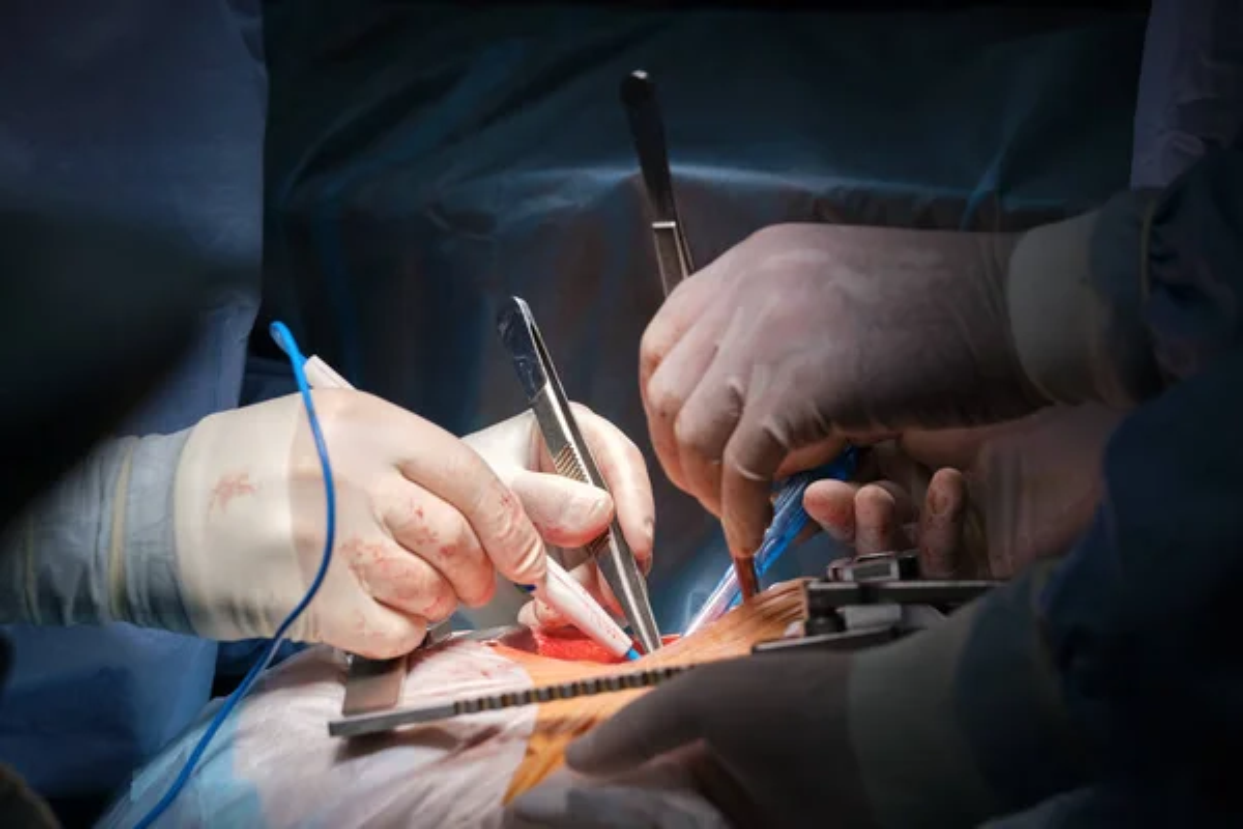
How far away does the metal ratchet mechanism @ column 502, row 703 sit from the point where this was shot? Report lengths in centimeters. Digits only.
57.4
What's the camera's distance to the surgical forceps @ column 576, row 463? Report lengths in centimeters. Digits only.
70.9
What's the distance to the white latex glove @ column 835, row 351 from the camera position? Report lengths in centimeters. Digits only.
59.6
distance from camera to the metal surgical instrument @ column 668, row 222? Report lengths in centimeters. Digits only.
68.1
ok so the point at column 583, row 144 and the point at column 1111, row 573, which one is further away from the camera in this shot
point at column 583, row 144
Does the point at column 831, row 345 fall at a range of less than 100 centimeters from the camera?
Yes.
